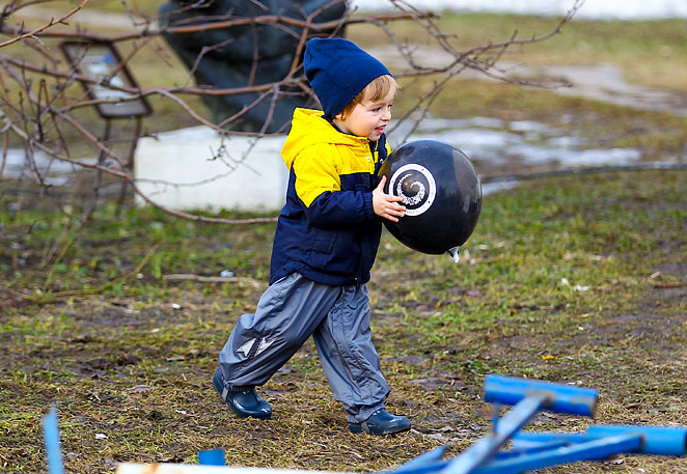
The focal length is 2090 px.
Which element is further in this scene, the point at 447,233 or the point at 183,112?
the point at 183,112

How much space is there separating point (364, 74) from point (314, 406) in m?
1.71

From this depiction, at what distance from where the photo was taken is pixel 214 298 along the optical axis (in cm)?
1198

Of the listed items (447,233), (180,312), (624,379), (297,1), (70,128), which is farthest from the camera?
(70,128)

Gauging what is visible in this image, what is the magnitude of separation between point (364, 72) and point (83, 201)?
9.62 m

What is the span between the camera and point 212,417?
8291 mm

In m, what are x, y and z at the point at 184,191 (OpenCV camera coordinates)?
(-1.25, -0.36, 16.48)

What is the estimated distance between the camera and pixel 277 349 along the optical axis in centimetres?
798

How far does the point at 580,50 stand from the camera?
3485 cm

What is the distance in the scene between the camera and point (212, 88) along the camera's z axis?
554 inches

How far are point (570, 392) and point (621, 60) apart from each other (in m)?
28.6

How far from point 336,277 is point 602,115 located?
1651cm

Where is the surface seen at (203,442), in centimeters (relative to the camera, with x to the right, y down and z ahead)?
(-52, 76, 774)

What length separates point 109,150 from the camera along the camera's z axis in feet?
39.2

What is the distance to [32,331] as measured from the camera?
10.7m

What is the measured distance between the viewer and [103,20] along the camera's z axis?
130 feet

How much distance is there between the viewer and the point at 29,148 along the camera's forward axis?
39.8 feet

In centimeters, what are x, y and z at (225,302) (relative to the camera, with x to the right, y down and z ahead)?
(-66, 37, 1180)

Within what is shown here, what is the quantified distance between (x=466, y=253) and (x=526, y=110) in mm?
11839

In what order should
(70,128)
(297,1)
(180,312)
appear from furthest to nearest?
(70,128) → (297,1) → (180,312)

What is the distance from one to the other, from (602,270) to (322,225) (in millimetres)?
5114

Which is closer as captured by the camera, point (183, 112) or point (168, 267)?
point (168, 267)

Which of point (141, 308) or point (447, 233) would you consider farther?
point (141, 308)
